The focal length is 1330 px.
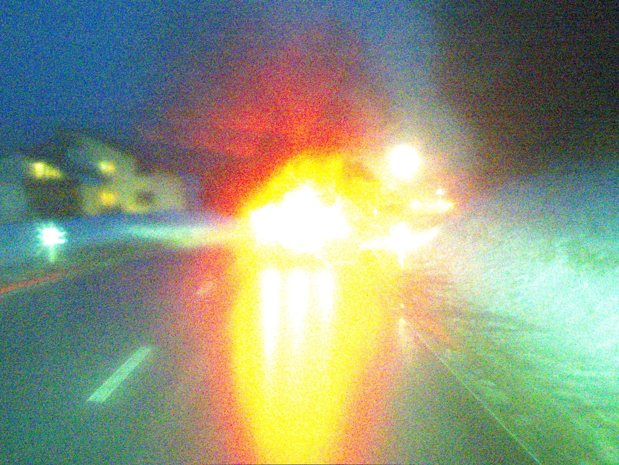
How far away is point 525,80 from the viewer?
121 feet

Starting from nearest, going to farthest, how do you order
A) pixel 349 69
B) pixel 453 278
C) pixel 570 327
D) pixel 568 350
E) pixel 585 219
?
1. pixel 568 350
2. pixel 570 327
3. pixel 585 219
4. pixel 453 278
5. pixel 349 69

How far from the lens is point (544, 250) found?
21773mm

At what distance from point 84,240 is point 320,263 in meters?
6.08

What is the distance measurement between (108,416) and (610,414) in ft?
11.7

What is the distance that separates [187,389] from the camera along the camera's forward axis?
10.7 m

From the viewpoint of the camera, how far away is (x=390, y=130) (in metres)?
31.2

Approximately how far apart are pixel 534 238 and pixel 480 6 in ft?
47.6

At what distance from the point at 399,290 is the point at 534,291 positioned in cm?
1227

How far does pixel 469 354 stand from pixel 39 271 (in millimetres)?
13644

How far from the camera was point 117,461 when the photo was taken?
7.83 metres

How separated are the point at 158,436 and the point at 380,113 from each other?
75.0ft

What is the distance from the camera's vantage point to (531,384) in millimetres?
10801

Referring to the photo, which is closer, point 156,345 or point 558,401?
point 558,401

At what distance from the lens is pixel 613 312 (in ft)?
46.2

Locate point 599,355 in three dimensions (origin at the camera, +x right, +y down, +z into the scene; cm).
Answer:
(278, 117, 1269)

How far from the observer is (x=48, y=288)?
23.4 metres

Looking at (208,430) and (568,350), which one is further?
(568,350)

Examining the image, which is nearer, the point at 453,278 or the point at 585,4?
the point at 453,278

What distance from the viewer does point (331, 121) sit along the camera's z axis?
31.2 m

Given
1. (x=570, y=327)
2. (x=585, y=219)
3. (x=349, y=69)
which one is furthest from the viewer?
(x=349, y=69)

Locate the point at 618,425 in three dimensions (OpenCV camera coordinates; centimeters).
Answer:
(198, 123, 852)

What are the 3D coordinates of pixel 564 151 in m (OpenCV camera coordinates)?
(5.73, -1.81, 29.80)
